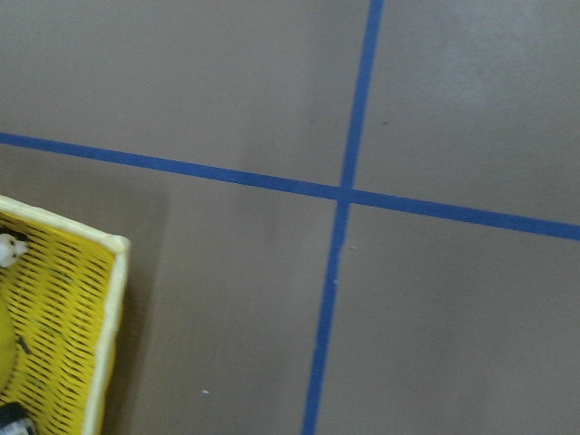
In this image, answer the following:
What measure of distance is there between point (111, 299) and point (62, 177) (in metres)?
0.160

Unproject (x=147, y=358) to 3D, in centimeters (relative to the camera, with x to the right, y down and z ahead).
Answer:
(-11.4, 11.4, 33.4)

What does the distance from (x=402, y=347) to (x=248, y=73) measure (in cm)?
23.9

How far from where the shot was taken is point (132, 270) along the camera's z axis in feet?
1.129

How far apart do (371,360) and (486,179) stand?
0.151 meters

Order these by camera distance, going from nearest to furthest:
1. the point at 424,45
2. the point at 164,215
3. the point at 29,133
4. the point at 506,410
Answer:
the point at 506,410 < the point at 424,45 < the point at 164,215 < the point at 29,133

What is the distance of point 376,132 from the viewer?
309mm

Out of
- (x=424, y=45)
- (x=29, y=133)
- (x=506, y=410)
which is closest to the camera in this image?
(x=506, y=410)

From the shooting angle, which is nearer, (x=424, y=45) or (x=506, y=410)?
(x=506, y=410)

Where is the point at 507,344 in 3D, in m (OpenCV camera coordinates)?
(0.146, 0.087, 0.280)

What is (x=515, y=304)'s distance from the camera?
0.281 meters

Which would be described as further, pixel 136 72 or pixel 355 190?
pixel 136 72

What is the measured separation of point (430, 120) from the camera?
0.990 feet

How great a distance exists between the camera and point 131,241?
347mm

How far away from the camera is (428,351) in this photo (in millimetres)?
291

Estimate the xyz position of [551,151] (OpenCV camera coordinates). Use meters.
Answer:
(0.177, -0.044, 0.282)

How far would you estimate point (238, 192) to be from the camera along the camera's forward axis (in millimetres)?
330

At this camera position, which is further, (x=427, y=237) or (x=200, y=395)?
(x=200, y=395)

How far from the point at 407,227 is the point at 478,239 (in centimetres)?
4.8

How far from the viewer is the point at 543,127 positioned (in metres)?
0.285

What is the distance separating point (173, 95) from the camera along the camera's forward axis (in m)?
0.350

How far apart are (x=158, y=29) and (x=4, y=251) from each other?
0.222 metres

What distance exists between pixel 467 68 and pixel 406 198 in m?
0.103
